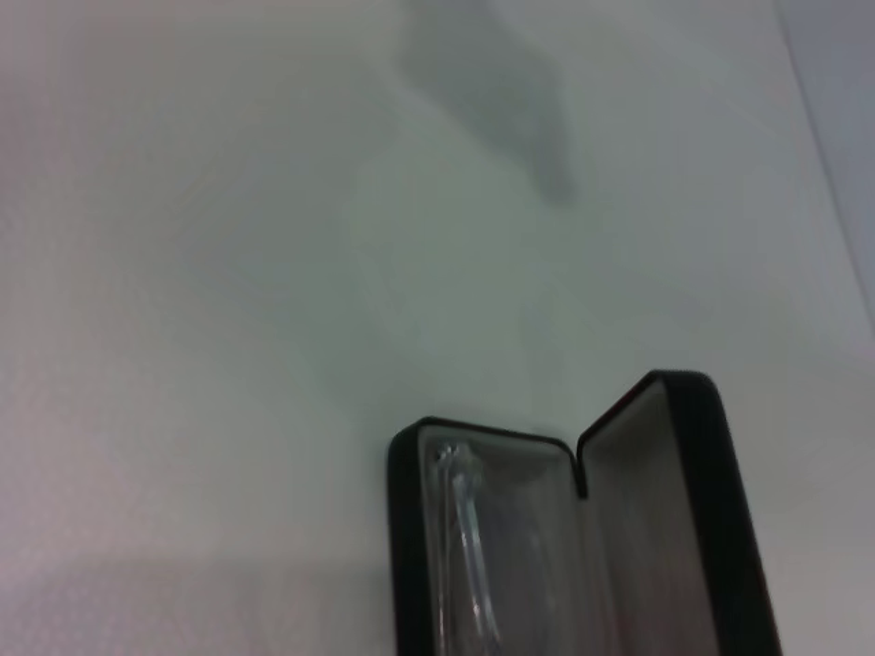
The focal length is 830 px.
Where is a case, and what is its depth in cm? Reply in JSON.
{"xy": [536, 547], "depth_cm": 23.8}
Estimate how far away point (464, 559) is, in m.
0.220
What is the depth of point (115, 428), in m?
0.184
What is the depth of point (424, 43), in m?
0.313
